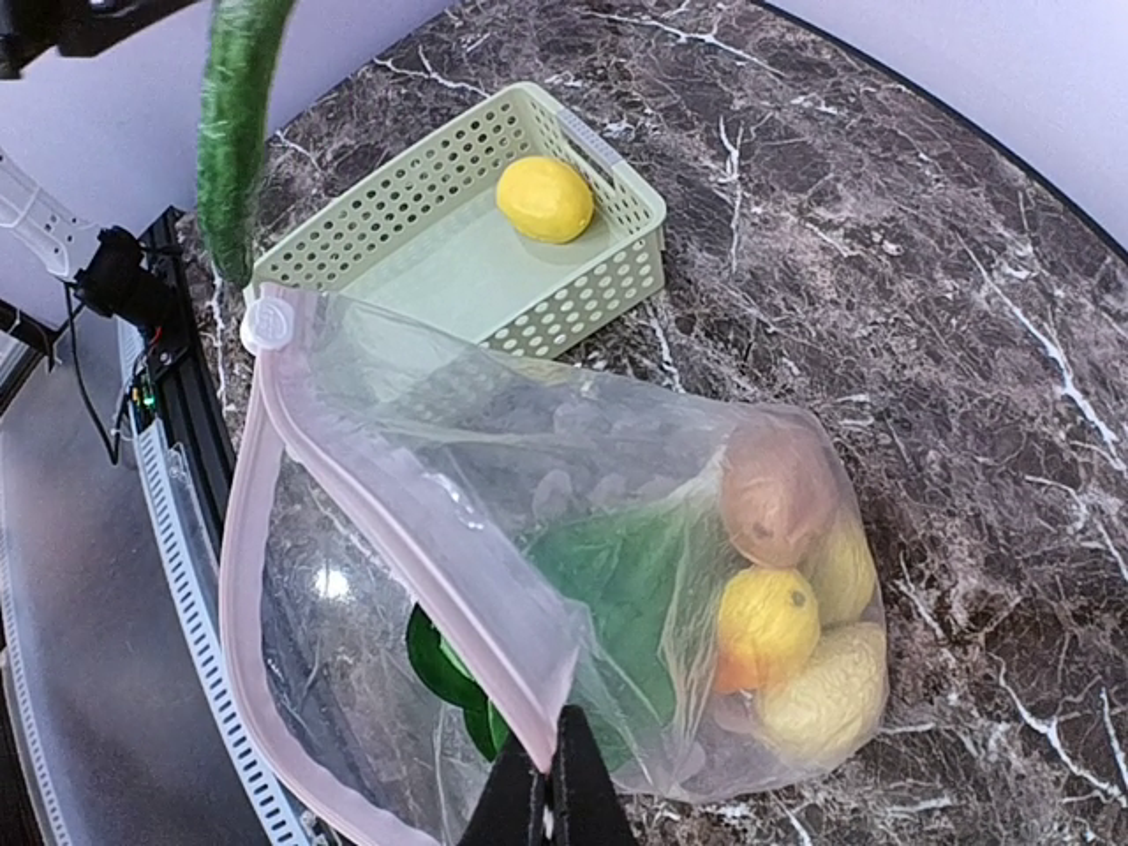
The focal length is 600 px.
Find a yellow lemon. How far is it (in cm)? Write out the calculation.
Position in the image: (547, 201)
Opposite edges: (497, 200), (593, 200)
Span in pixels = 593 - 497 = 96 px
Physical span ≈ 7.4 cm
Depth = focal length · physical span / span in pixels = 600 · 7.4 / 96 = 46.2 cm
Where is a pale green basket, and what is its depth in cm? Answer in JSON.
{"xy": [416, 242], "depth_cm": 51.9}
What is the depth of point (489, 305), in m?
0.47
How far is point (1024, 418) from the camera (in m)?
0.32
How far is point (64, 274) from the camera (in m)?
0.45
